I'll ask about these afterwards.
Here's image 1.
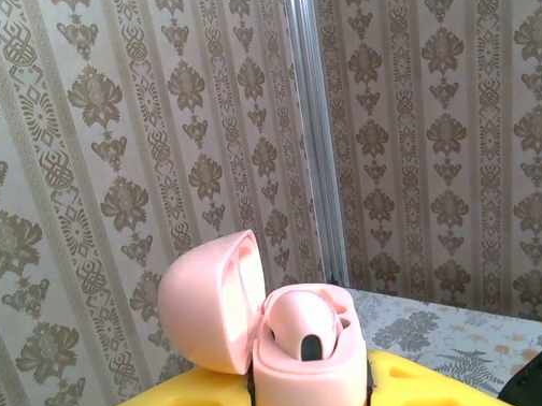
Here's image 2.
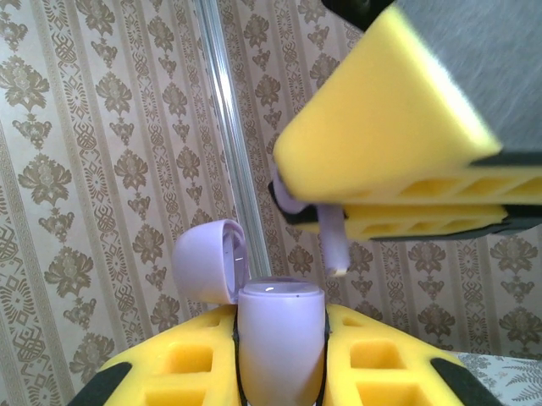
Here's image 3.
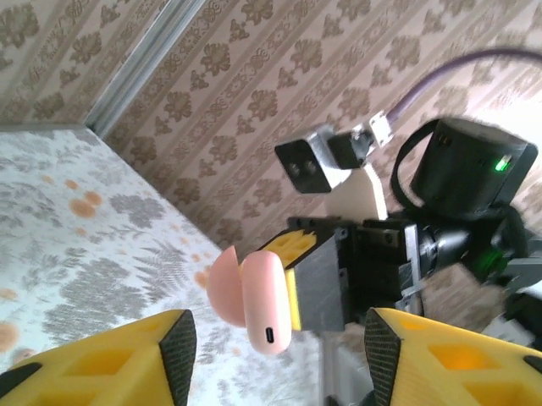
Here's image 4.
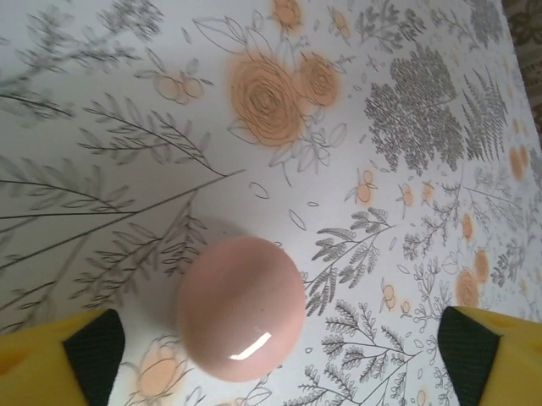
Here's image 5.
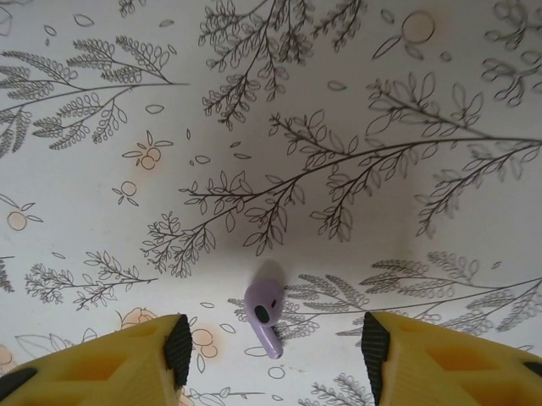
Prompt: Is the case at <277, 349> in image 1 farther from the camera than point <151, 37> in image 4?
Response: no

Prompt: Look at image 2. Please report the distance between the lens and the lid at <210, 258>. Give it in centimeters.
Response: approximately 7.3 cm

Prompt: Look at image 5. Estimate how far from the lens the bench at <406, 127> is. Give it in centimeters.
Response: approximately 10.2 cm

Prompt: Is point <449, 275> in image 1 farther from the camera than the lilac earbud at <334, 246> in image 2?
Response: yes

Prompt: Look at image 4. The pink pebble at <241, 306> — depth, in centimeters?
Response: approximately 10.4 cm

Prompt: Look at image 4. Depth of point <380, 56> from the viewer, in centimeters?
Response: approximately 22.5 cm

